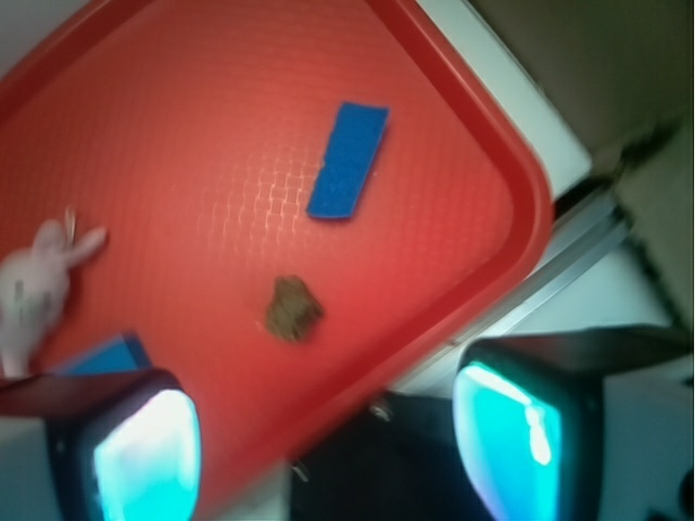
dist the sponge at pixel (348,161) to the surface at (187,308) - 132 millimeters
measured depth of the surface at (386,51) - 223 millimeters
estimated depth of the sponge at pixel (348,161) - 210 millimeters
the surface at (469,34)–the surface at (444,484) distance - 279 millimeters
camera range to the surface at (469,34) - 224 millimeters
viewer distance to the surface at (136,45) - 223 millimeters
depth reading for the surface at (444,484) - 197 millimeters
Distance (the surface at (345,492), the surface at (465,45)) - 286 millimeters
